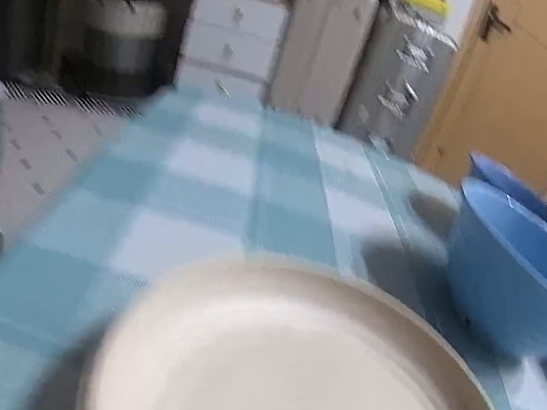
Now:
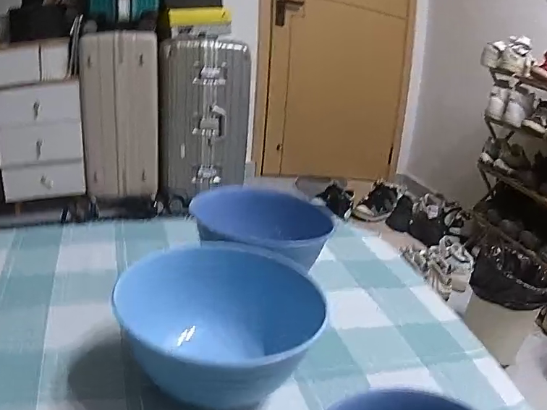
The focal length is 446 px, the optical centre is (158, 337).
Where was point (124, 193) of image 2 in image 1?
hidden
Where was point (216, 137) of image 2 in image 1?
[400, 114]
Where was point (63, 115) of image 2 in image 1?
[261, 32]
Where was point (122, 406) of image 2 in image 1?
[421, 312]
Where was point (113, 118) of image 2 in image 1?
[310, 55]
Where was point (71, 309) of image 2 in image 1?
[347, 199]
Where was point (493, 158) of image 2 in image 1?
out of view
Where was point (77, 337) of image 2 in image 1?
[362, 227]
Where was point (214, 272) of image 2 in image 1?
[507, 227]
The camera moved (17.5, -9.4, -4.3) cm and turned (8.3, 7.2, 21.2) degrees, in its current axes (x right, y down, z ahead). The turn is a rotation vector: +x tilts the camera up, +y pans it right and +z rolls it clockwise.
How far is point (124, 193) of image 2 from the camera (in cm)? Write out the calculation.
In image 1: hidden, so can't triangulate
Depth ≈ 172.6 cm
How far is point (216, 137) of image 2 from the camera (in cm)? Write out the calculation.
In image 1: (400, 114)
Lens distortion: too large to triangulate
Depth ≈ 159.7 cm
